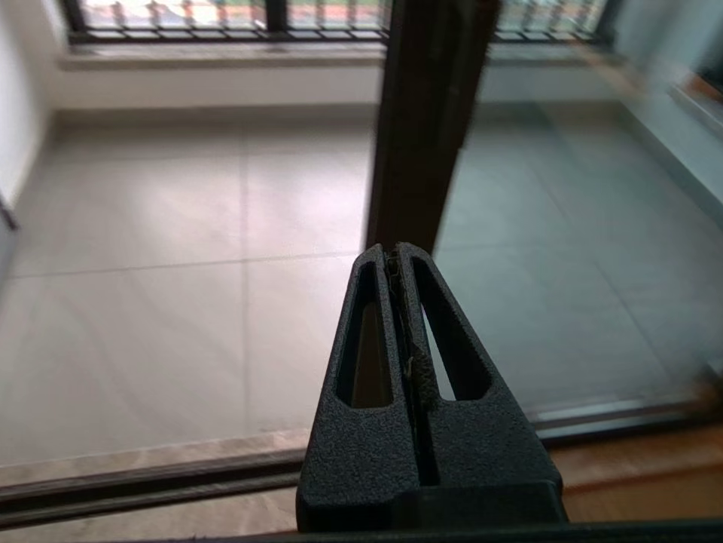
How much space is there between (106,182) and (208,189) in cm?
37.1

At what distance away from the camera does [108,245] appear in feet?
5.097

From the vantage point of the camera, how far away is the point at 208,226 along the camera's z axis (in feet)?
5.399

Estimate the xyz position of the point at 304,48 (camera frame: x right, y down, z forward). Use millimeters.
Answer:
(-228, -885, 1922)

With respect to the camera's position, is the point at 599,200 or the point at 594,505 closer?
the point at 594,505

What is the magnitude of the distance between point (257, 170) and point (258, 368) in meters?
0.857

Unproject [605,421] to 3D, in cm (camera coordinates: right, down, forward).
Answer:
(62.2, 38.4, 123.2)

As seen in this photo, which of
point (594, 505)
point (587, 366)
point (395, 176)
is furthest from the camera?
point (587, 366)

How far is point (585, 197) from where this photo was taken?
1898 millimetres

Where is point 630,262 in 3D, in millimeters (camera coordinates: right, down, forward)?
(943, -32, 1697)

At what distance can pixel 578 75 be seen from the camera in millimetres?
2238

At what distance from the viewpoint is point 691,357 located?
1454 millimetres

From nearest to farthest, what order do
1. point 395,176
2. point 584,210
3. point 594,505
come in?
1. point 395,176
2. point 594,505
3. point 584,210

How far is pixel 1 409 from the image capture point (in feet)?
3.890

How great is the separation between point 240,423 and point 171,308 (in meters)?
0.429

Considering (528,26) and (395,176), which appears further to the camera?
(528,26)

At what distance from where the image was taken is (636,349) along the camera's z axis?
1461 mm

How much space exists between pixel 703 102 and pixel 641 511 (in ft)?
5.091

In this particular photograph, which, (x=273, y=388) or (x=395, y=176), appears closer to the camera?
(x=395, y=176)

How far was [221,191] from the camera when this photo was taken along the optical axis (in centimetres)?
176.7

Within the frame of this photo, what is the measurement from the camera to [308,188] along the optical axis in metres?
1.815

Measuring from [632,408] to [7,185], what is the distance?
197.3 centimetres

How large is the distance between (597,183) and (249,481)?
1.700 m
